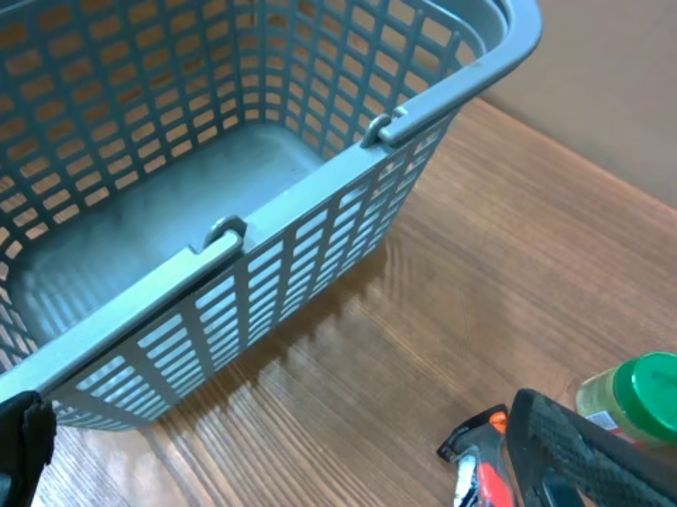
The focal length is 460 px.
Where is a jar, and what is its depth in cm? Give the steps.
Pixel: (650, 400)
Edge pixels: (637, 358), (660, 443)
Size in the image = √((660 − 637)² + (443 − 358)²) = 88 px
True size ≈ 6.6 cm
Depth = focal length × true size / size in the image = 460 × 6.6 / 88 = 34.5 cm
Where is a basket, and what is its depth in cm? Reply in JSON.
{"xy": [124, 168], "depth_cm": 48.9}
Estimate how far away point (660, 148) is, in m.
0.539
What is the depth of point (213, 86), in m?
0.500
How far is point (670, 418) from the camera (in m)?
0.344
